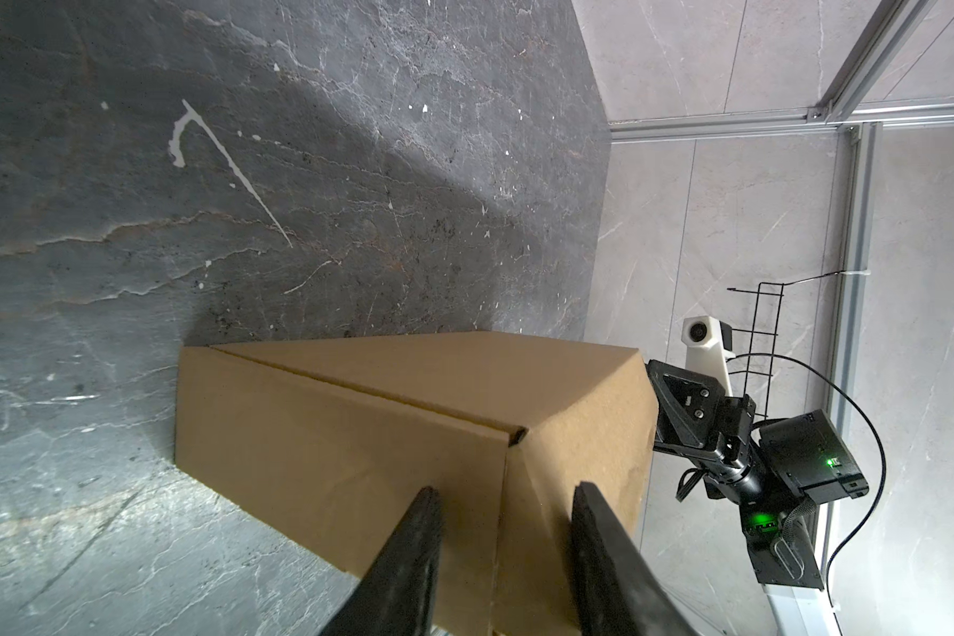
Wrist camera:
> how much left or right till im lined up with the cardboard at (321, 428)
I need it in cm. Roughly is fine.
left: 6 centimetres
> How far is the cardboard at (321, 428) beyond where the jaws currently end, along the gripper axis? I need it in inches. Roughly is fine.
around 1 inch
